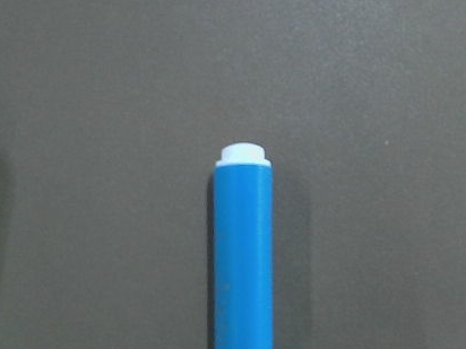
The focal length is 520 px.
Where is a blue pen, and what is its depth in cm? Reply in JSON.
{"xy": [242, 174], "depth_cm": 13.8}
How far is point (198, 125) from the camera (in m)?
0.15
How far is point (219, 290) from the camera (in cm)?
13.9
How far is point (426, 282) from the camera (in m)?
0.15
